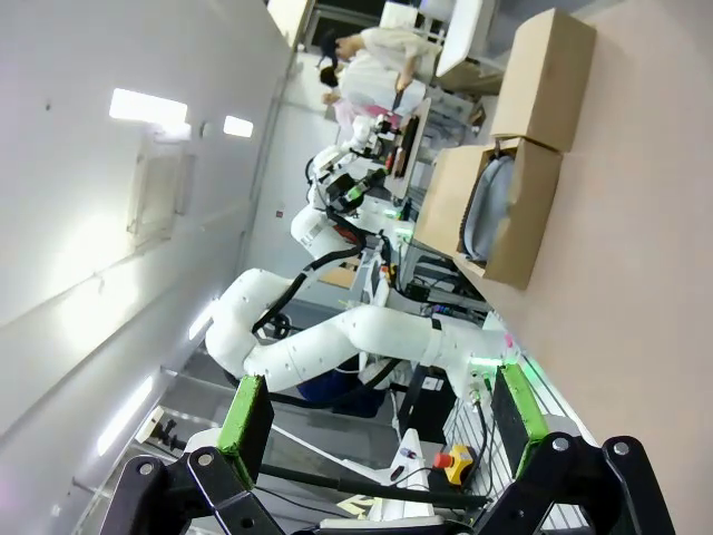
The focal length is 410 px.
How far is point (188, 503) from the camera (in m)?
0.086
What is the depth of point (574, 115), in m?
0.565
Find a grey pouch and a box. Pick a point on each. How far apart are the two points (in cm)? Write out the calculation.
Grey pouch: at (486, 211), depth ≈ 71.2 cm
Box: at (553, 47), depth ≈ 53.5 cm
Difference in the image plane ≈ 26.6 cm
Depth difference = 71.2 - 53.5 = 17.7 cm
Straight-line distance = sqrt(difference in the image plane^2 + depth difference^2) = sqrt(26.6^2 + 17.7^2) = 32.0 cm
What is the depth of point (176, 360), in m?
3.812
